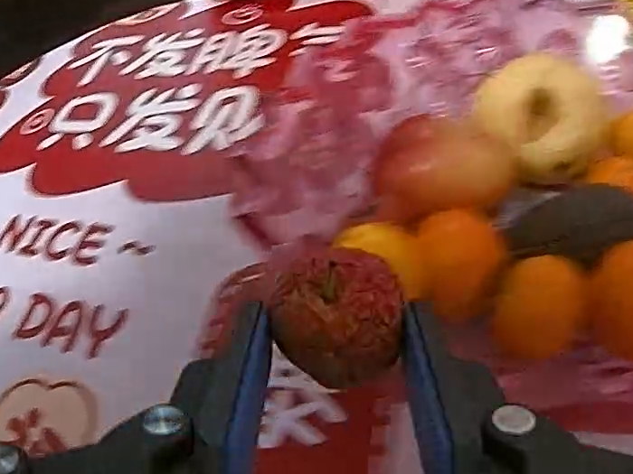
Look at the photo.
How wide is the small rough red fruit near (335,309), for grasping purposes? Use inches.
~1.1 in.
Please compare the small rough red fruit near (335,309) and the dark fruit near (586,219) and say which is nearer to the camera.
The small rough red fruit.
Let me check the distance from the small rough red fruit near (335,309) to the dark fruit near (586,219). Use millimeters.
~138 mm.
